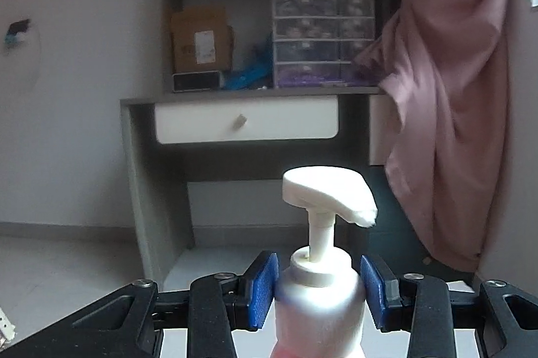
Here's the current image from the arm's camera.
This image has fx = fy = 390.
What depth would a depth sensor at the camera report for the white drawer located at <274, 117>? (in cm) Around 128.5 cm.
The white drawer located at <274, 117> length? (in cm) Around 63.2 cm.
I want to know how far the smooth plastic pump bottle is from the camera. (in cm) Around 10.3 cm.
